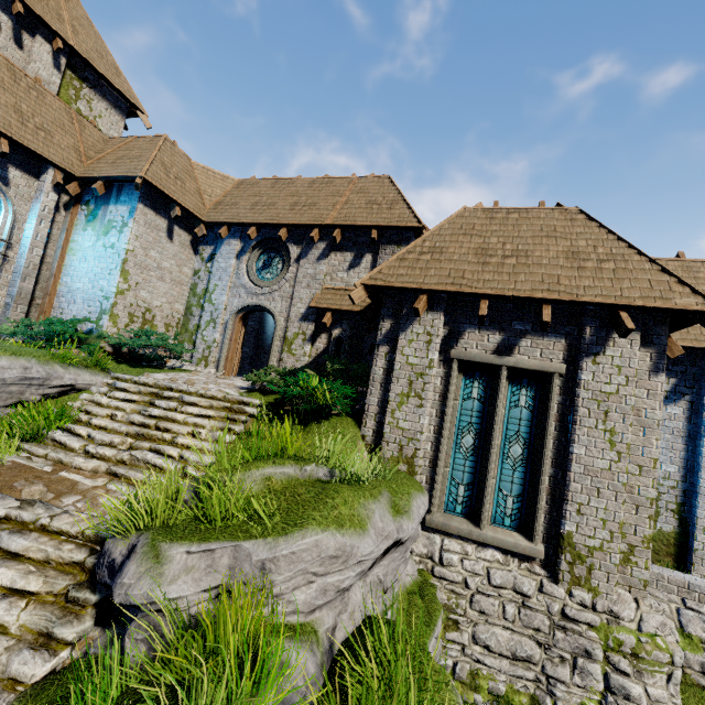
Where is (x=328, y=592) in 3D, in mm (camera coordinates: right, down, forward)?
(-259, 2618, 3852)

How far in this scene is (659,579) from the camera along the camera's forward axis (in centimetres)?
763

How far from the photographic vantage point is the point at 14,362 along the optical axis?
7.66 m

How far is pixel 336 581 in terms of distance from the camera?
3902 millimetres

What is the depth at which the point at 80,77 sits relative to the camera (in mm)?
15133

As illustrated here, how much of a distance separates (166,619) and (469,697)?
641 cm

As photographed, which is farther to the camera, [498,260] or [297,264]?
[297,264]

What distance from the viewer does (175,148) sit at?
14.7m

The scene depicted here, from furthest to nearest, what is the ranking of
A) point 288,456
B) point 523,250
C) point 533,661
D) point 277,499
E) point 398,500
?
1. point 523,250
2. point 533,661
3. point 288,456
4. point 398,500
5. point 277,499

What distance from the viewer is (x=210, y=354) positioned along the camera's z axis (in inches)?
533

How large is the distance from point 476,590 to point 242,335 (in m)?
11.2

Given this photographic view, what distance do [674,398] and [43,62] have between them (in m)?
24.4

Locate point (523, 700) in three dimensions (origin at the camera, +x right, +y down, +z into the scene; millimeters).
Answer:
(3124, 6339, 6430)

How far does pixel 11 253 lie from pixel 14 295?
138 cm

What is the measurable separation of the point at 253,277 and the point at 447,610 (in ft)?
39.3

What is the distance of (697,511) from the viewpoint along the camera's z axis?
28.5ft

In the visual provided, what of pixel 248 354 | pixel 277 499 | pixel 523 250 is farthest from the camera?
pixel 248 354

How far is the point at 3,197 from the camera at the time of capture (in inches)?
431

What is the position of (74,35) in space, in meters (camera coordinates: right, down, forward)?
(-11.58, -13.19, 14.68)

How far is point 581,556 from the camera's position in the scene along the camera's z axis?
6758mm

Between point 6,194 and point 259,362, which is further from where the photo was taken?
point 259,362

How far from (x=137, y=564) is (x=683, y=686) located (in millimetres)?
9993
